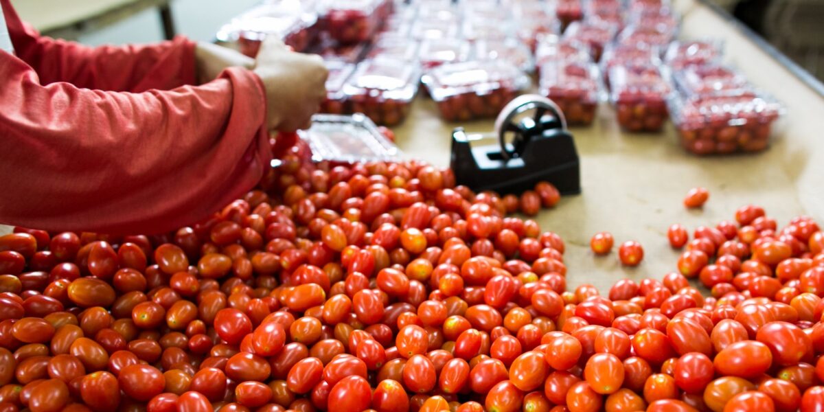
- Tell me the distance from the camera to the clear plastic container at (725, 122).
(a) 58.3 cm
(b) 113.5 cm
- (b) 113.5 cm
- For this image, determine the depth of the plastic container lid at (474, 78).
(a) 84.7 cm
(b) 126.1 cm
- (b) 126.1 cm
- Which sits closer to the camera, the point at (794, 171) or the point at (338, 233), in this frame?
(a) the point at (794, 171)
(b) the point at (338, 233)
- (b) the point at (338, 233)
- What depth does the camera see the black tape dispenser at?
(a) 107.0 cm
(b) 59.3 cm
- (a) 107.0 cm
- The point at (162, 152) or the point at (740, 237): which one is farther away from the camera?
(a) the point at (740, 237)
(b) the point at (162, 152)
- (a) the point at (740, 237)
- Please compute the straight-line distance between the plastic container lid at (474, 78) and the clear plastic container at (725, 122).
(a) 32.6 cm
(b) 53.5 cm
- (a) 32.6 cm
